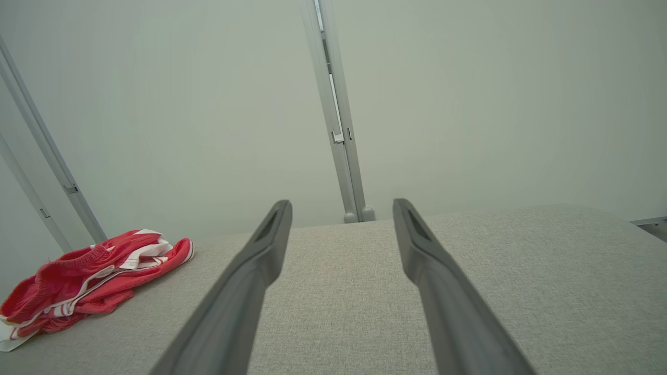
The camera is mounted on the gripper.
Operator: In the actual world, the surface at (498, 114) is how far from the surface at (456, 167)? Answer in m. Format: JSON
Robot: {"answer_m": 0.165}
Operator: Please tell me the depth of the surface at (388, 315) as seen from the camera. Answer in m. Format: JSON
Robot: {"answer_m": 0.266}
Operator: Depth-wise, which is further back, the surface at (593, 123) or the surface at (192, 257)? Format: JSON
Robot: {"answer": "surface at (593, 123)"}
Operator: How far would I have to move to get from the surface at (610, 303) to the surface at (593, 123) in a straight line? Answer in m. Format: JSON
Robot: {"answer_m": 0.621}
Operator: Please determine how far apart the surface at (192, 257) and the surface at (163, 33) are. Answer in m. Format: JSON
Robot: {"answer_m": 0.612}
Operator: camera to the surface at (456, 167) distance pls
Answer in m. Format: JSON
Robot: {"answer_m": 0.708}
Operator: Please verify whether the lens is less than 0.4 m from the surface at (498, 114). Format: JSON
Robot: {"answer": false}
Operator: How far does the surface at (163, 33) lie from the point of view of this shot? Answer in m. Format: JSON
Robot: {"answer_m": 0.672}
